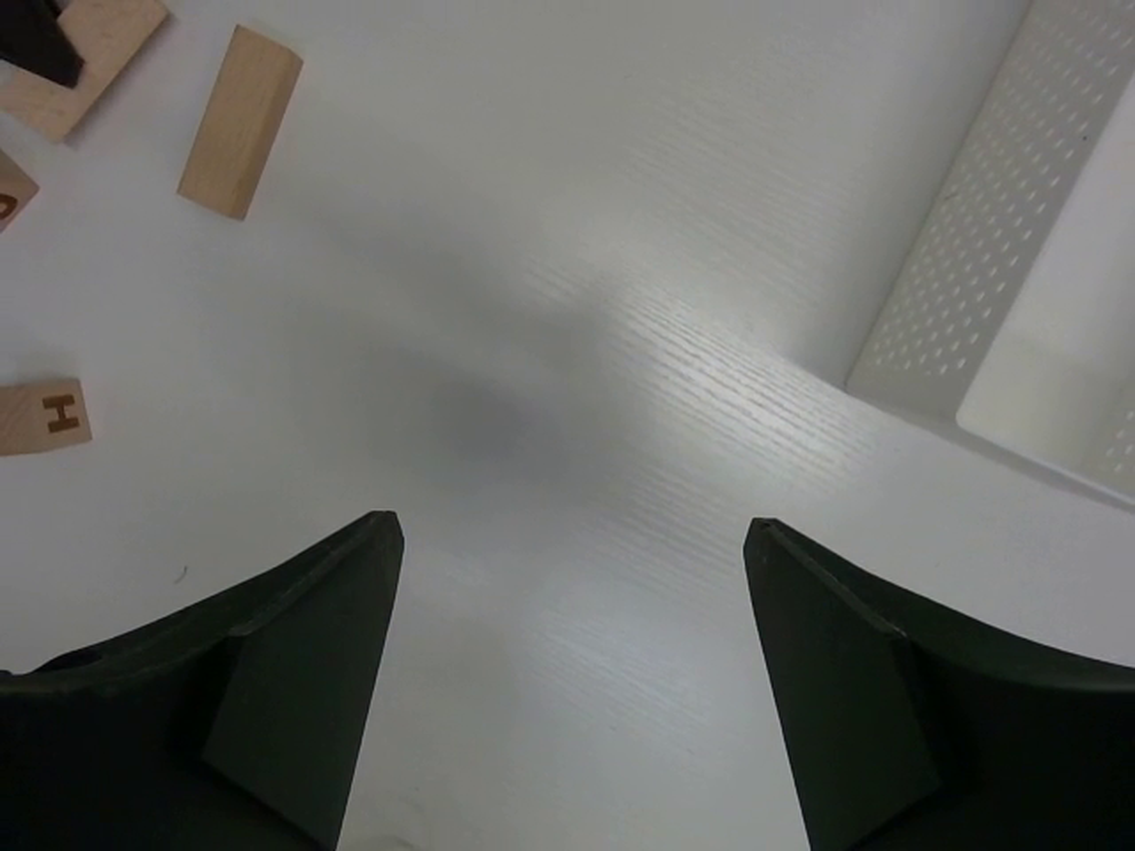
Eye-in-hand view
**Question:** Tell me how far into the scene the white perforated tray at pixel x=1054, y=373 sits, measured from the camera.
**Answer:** roughly 314 mm

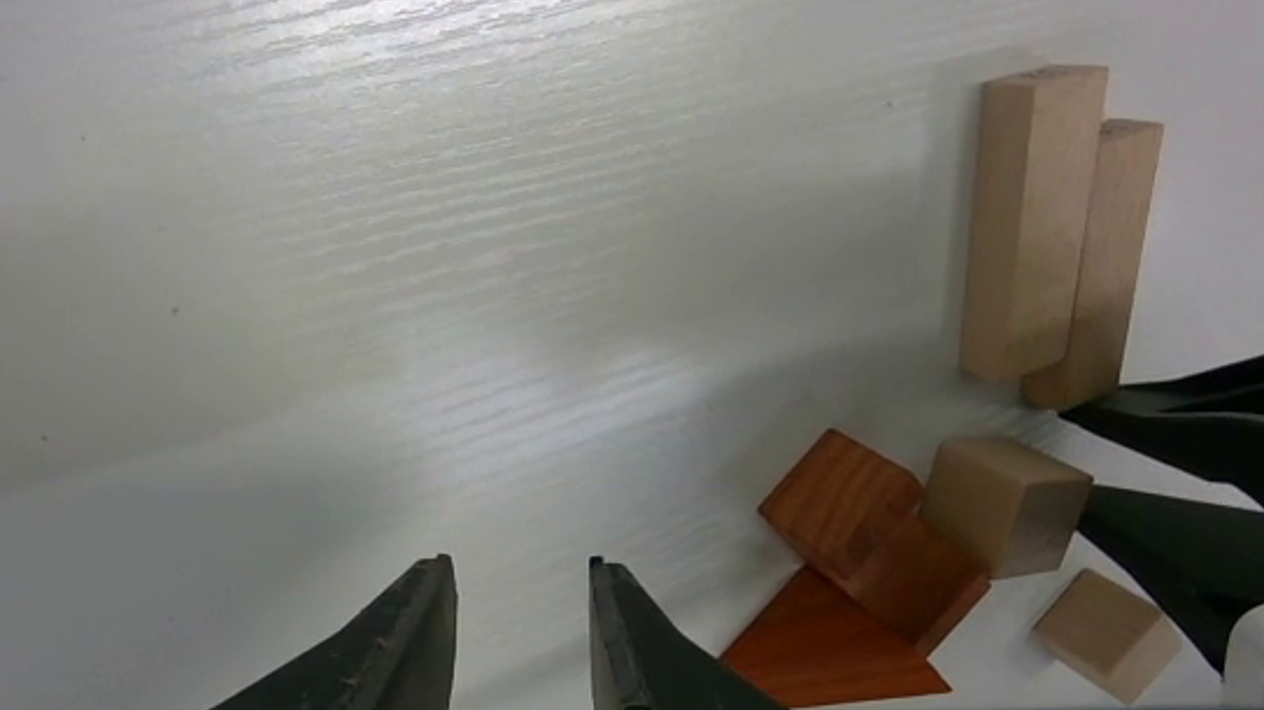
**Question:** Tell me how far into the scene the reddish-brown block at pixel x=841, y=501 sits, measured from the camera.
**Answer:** roughly 225 mm

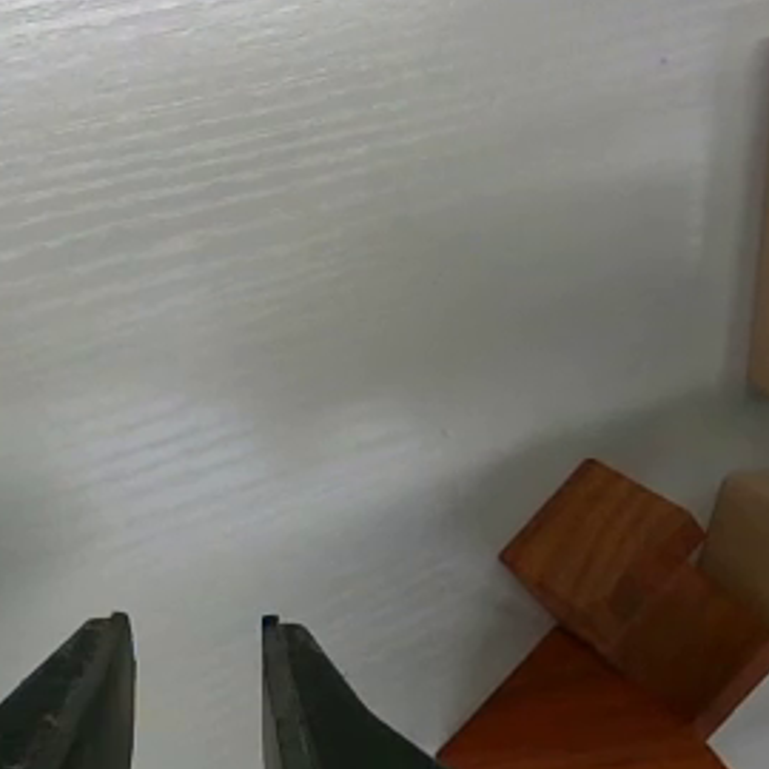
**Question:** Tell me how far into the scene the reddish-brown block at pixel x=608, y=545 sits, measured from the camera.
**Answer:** roughly 224 mm

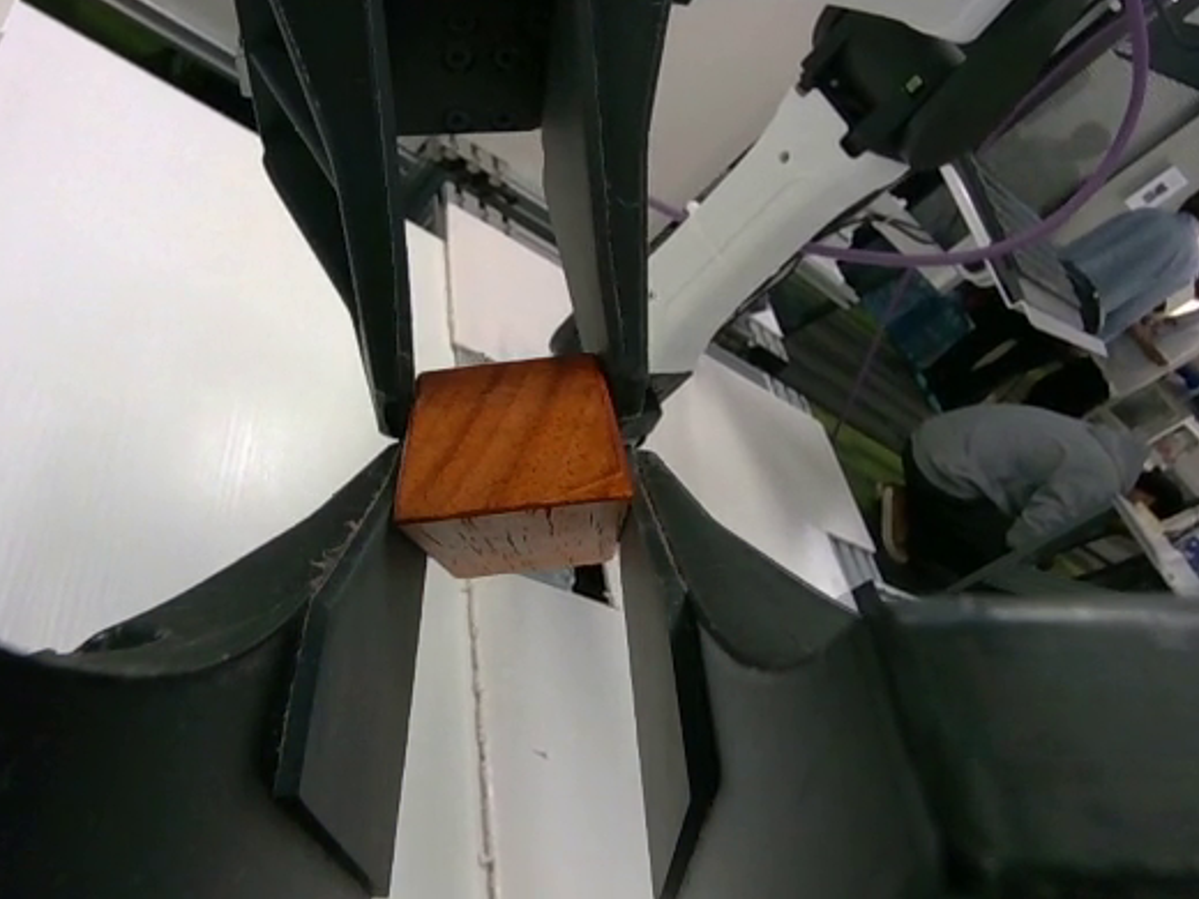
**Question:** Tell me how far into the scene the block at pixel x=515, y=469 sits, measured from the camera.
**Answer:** roughly 125 mm

